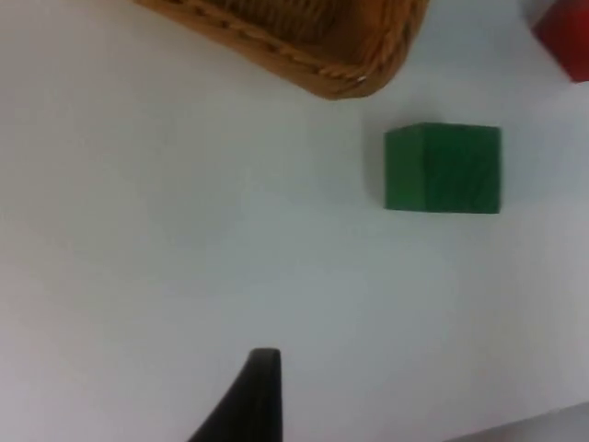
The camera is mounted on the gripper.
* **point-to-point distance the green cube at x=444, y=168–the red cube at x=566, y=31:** 13 cm
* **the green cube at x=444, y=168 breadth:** 7 cm
